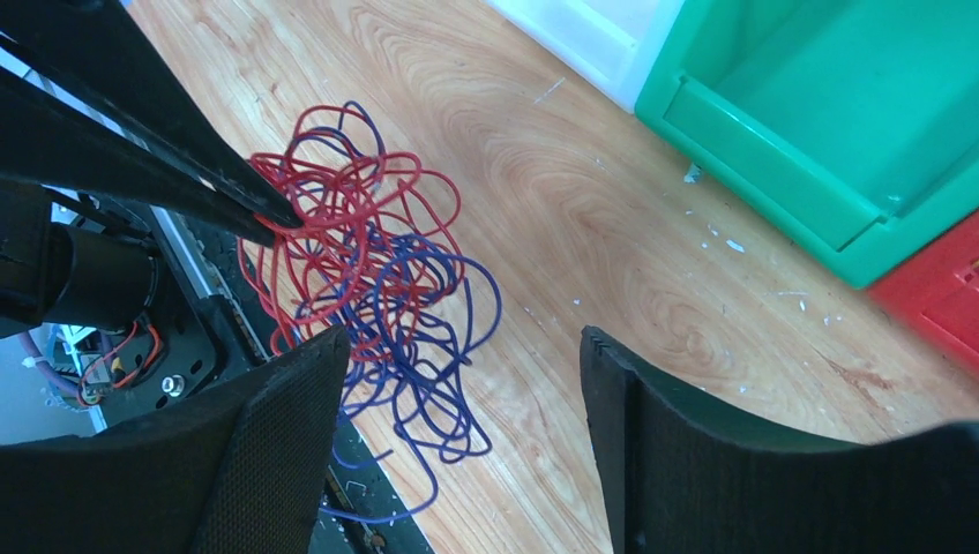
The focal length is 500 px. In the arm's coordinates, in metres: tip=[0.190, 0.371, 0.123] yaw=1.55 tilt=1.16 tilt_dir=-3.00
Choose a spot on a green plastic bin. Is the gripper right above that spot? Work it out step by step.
Green plastic bin: pixel (811, 95)
Spot straight below the gripper: (547, 367)
Gap right in the image: about 0.132 m
Gap up in the image: about 0.123 m
Image right, in the arm's axes = (cos(yaw), sin(yaw)) = (cos(1.55), sin(1.55)) = (0.021, 1.000)
Image up, in the arm's axes = (-sin(yaw), cos(yaw)) = (-1.000, 0.021)
Move = gap right * image right + gap up * image up = 0.132 * (0.021, 1.000) + 0.123 * (-1.000, 0.021) = (-0.120, 0.135) m
New position = tip + move = (0.190, 0.371) + (-0.120, 0.135) = (0.070, 0.506) m
Distance to move = sqrt((-0.120)^2 + 0.135^2) = 0.181 m
Lined up (within 0.02 m)? 0.181 >= 0.02, so no
